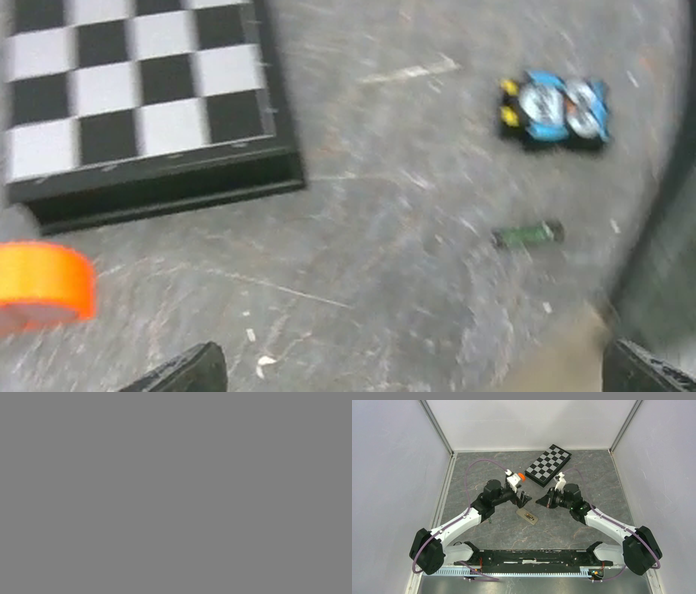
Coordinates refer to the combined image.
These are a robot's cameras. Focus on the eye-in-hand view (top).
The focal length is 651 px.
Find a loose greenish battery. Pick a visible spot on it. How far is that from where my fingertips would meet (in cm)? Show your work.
Where the fingertips would meet: at (412, 357), depth ≈ 14.9 cm
Loose greenish battery: at (530, 233), depth ≈ 38.5 cm
Forward = object depth - fingertip depth = 38.5 - 14.9 = 23.6 cm
Right of the fingertips ≈ 6.7 cm
Down from the fingertips ≈ -4.4 cm
Straight-line distance = sqrt(forward^2 + right^2 + down^2) = sqrt(23.6^2 + 6.7^2 + (-4.4)^2) = 24.9 cm
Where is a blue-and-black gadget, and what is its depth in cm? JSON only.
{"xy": [552, 112], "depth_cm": 40.9}
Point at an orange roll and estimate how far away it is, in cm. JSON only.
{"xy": [24, 286], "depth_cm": 32.1}
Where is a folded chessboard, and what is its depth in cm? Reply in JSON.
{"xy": [135, 50], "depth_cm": 38.6}
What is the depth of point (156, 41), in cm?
39.0
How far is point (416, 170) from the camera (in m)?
0.41
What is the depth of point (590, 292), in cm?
37.8
